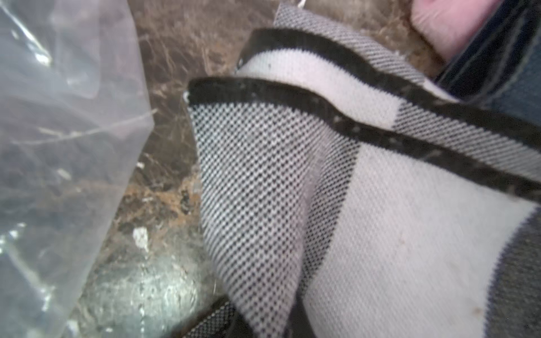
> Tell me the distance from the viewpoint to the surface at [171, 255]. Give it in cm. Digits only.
8.3
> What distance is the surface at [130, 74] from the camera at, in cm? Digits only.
7.9
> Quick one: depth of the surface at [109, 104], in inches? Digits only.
3.1
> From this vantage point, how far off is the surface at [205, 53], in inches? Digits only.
3.3
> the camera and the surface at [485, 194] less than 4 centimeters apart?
nope
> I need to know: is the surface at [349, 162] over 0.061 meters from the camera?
yep
